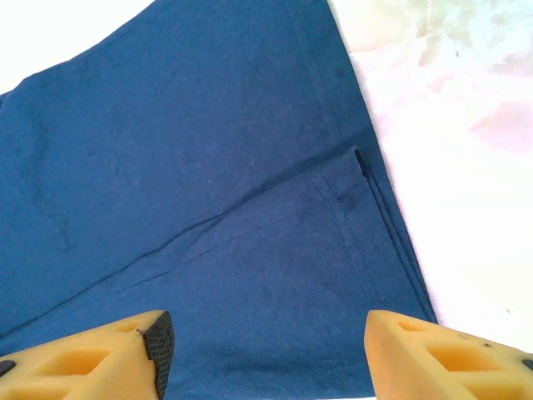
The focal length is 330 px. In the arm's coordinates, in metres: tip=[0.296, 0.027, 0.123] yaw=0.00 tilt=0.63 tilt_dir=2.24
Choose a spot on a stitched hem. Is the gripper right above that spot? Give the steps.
Stitched hem: at (357, 241)
Where the gripper would land: (345, 268)
Error right in the picture ~ 0.007 m
Error up in the picture ~ 0.017 m
Picture right, in the arm's axes = (cos(yaw), sin(yaw)) = (cos(0.00), sin(0.00)) = (1.000, 0.000)
Picture up, in the arm's axes = (-sin(yaw), cos(yaw)) = (0.000, 1.000)
Move = error right * picture right + error up * picture up = 0.007 * (1.000, 0.000) + 0.017 * (0.000, 1.000) = (0.007, 0.017) m
Target = tip + move = (0.296, 0.027) + (0.007, 0.017) = (0.303, 0.044) m
Distance to move = sqrt(0.007**2 + 0.017**2) = 0.018 m
Lined up (within 0.02 m)? 0.018 < 0.02, so yes
